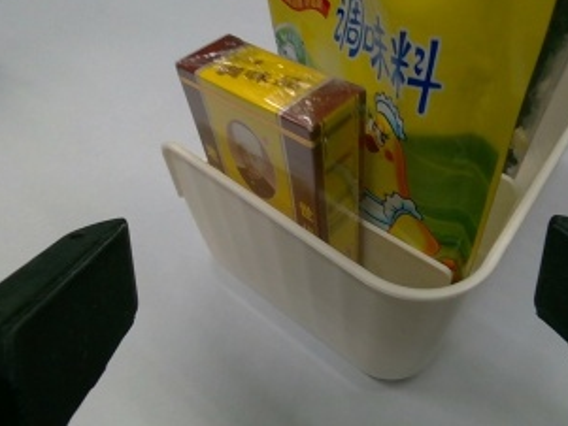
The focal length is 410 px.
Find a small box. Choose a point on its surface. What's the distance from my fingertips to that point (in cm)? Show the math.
Where the fingertips would meet: pixel (330, 223), depth ~ 11.2 cm
Small box: pixel (276, 112), depth ~ 11.3 cm
Forward = object depth - fingertip depth = 11.3 - 11.2 = 0.1 cm
Right of the fingertips ~ -1.5 cm
Down from the fingertips ~ -3.1 cm
Total distance = sqrt(forward**2 + right**2 + down**2) = sqrt(0.1**2 + (-1.5)**2 + (-3.1)**2) = 3.4 cm
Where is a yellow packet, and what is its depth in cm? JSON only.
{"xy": [433, 38], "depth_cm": 9.8}
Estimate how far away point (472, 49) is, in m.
0.093
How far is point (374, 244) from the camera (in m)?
0.163
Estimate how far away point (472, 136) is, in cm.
10.6
